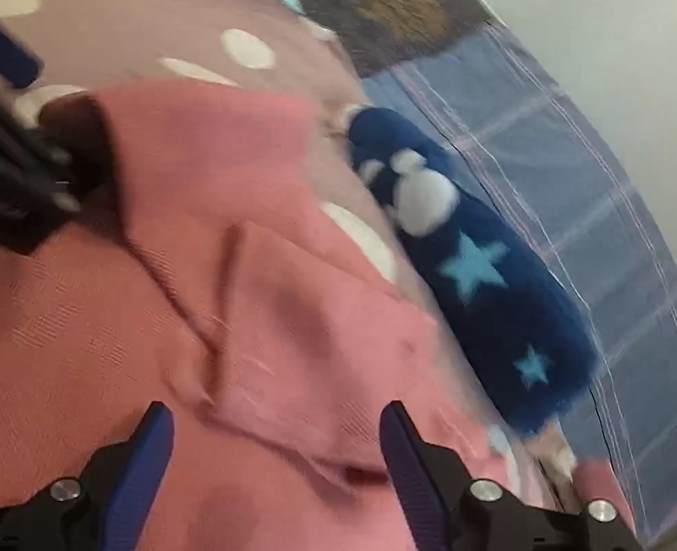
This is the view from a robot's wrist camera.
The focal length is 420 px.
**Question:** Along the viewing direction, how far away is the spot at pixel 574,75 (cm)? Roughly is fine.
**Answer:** 93 cm

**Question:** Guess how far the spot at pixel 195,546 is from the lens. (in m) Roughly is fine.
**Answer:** 0.10 m

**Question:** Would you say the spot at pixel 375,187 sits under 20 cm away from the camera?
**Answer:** no

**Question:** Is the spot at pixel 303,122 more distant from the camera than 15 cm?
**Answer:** yes

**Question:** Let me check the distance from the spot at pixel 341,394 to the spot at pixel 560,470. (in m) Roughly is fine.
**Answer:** 0.41 m

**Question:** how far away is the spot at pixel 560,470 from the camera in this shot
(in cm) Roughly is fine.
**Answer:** 42 cm

